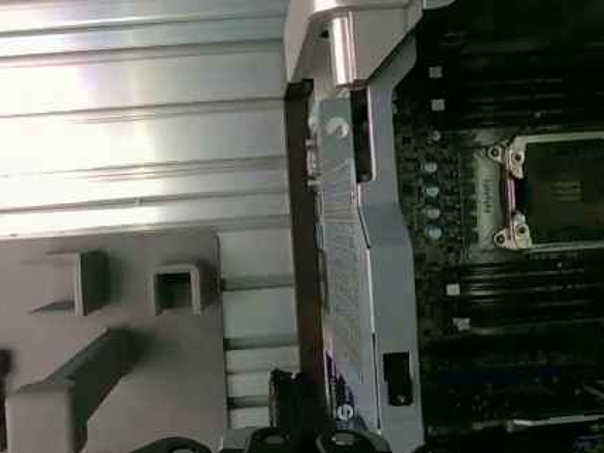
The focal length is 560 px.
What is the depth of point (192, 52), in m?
0.37
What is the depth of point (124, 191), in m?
0.37
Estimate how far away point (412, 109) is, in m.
0.36
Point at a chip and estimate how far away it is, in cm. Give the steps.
Location: (570, 185)
Edges: (570, 140), (570, 242)
Span in the image = 242 − 140 = 102 px
Real span ≈ 6.6 cm
Depth = focal length × real span ÷ span in the image = 560 × 6.6 ÷ 102 = 36.2 cm
